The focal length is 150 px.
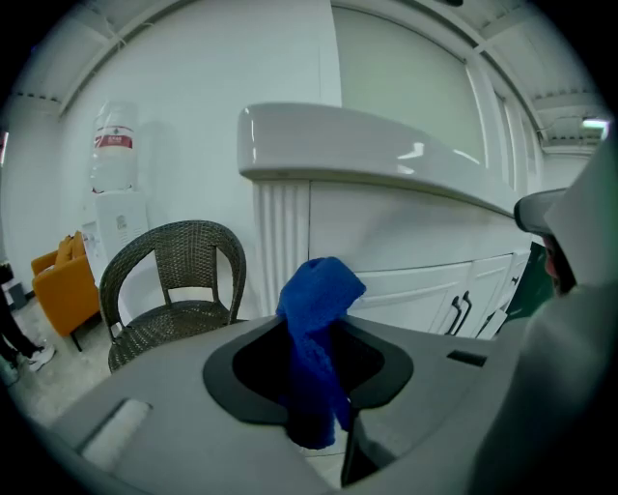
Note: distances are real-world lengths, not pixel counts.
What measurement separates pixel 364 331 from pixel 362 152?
117 millimetres

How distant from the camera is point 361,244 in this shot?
0.473 ft

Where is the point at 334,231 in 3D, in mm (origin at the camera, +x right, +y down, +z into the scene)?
(25, -14, 137)

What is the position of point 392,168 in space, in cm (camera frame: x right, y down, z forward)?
(6.3, -5.9, 9.4)

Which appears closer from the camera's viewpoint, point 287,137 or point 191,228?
point 287,137

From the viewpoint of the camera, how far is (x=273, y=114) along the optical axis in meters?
0.076

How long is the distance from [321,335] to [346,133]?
5.34 inches

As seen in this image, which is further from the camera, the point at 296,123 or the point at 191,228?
the point at 191,228

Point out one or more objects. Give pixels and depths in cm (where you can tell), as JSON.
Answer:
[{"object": "chair", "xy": [175, 279], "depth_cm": 48.3}, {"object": "orange seat", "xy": [61, 279]}, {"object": "water dispenser", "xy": [117, 193]}, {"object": "cabinet doors", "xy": [425, 279], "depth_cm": 17.0}, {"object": "cloth", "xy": [317, 296], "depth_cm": 8.8}]

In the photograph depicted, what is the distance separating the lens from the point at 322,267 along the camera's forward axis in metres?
0.101

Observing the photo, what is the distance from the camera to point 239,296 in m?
0.336

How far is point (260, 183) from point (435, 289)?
0.276 m

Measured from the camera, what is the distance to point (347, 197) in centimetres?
12.9

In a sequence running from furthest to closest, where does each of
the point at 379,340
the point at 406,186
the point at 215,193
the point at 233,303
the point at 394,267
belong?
the point at 215,193 → the point at 233,303 → the point at 394,267 → the point at 406,186 → the point at 379,340

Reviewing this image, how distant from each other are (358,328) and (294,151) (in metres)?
0.118

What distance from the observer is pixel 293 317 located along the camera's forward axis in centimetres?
8.6

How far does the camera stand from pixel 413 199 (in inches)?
5.33

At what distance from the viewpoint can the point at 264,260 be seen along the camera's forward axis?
0.443 feet
